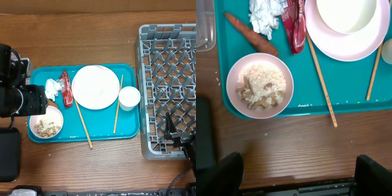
### What's farther from the viewpoint: the teal tray at (354,103) or point (370,163)?
The teal tray at (354,103)

### Say the depth of point (334,141).
Roughly 41.9 cm

### Camera distance of point (323,91)?
Roughly 37.9 cm

### Say the depth of point (277,162).
Roughly 40.6 cm

